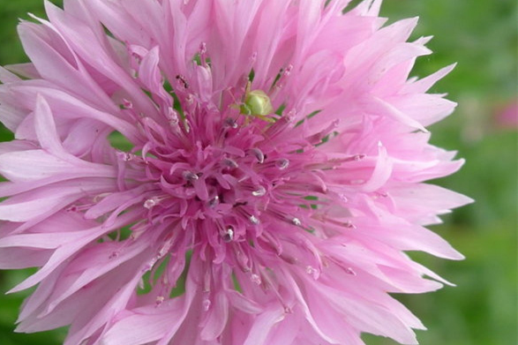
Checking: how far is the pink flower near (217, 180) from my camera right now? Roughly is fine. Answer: Somewhere near 0.10 m.
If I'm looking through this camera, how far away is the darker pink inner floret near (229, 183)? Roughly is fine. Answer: Estimated at 0.09 m.
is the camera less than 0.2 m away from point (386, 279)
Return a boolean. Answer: true
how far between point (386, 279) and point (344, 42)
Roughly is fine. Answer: They're about 0.02 m apart.
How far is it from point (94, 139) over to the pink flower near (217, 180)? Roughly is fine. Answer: Around 0.01 m, point to point.
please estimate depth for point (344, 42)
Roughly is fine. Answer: 0.09 m or so.
